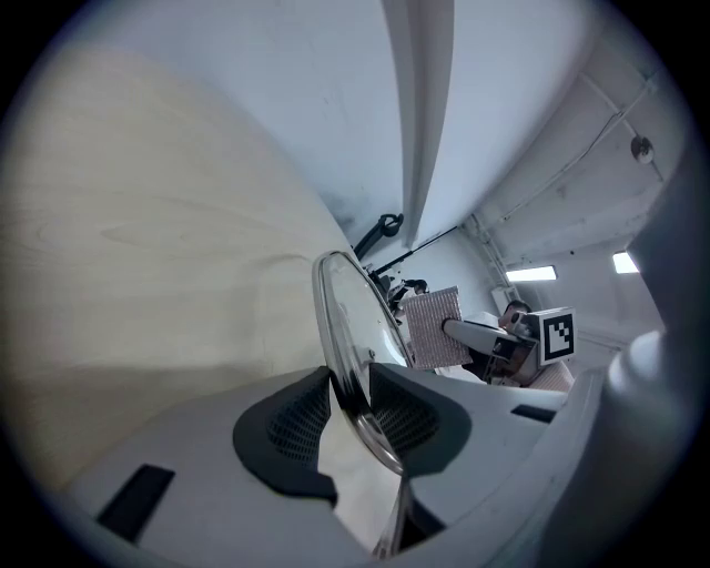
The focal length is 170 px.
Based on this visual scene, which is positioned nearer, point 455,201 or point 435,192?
point 435,192

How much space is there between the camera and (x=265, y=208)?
233 mm

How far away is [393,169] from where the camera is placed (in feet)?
3.465

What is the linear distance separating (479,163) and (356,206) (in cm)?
124.8

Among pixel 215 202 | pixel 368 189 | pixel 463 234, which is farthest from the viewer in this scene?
pixel 463 234

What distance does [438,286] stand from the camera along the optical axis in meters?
3.544

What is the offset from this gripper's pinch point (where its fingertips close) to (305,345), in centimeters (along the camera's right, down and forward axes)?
(-5.8, 1.8, 6.0)

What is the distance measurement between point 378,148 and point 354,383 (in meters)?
1.116

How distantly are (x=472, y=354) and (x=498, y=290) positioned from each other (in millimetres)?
4107

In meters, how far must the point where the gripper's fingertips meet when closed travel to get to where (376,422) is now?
0.045

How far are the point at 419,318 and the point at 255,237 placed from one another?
0.253 meters

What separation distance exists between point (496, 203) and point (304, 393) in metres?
3.609

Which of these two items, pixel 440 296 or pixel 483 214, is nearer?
pixel 440 296

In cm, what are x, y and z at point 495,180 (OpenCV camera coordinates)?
(199.1, -138.4, 169.9)

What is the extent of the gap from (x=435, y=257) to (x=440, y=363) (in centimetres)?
386.9

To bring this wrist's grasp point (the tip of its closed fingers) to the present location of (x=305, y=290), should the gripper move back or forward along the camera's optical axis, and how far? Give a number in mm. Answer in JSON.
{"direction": "forward", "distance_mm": 119}

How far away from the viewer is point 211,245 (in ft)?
0.384

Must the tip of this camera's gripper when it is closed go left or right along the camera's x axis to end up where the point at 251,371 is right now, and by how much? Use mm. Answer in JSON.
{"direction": "left", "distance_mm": 80}

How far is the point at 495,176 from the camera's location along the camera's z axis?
158.3cm

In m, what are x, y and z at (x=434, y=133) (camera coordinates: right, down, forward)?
(0.466, -0.828, 0.712)

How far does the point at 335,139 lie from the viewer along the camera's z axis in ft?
2.154

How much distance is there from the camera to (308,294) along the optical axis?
0.232 meters

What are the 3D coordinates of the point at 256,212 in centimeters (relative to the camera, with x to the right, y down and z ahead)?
(-13.2, -9.3, 20.5)

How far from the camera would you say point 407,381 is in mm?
75

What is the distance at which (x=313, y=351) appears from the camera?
17.7 cm

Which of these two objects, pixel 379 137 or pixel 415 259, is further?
pixel 415 259

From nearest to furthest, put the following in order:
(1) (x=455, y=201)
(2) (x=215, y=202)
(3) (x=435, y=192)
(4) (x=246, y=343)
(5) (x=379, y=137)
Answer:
1. (4) (x=246, y=343)
2. (2) (x=215, y=202)
3. (5) (x=379, y=137)
4. (3) (x=435, y=192)
5. (1) (x=455, y=201)
